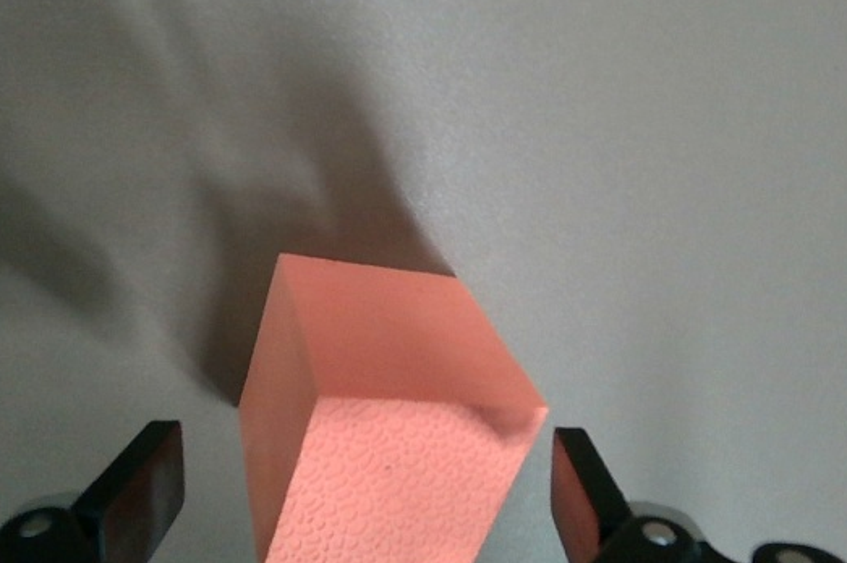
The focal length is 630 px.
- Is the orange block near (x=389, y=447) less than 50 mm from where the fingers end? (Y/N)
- Y
